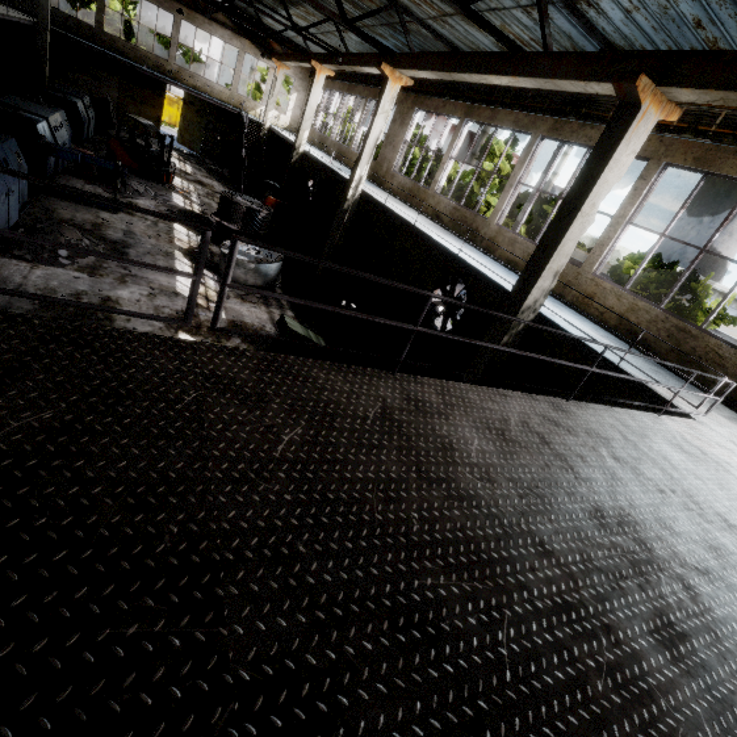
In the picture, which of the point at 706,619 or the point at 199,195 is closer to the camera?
the point at 706,619

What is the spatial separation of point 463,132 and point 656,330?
10629 millimetres

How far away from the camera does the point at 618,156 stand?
683 centimetres

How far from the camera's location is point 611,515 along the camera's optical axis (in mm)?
2612

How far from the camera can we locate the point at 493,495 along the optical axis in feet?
7.55

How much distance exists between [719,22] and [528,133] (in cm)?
550

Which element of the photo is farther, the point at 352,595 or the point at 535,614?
the point at 535,614

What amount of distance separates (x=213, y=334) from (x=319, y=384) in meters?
9.06

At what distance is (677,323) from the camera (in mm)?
8346

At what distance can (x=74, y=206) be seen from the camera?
14.5 m

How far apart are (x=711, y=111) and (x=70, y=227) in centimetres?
1641

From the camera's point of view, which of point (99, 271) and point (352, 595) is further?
point (99, 271)

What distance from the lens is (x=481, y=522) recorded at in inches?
81.4

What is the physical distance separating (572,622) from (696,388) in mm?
8233

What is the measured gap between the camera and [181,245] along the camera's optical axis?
15.4 meters

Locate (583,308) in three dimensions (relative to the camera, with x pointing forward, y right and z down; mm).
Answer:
(10169, 5266, -1451)

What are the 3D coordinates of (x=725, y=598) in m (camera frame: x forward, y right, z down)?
(2.31, 2.04, 1.32)

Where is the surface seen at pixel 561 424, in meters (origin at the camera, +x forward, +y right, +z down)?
(3.60, 1.68, 0.50)

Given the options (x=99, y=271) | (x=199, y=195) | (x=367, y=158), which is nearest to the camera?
(x=99, y=271)

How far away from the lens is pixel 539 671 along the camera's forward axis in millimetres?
1475

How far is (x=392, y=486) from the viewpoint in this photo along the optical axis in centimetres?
204

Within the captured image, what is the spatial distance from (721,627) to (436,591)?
66.5 inches

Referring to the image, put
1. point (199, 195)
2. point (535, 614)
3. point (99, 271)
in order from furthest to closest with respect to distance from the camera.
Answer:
point (199, 195)
point (99, 271)
point (535, 614)
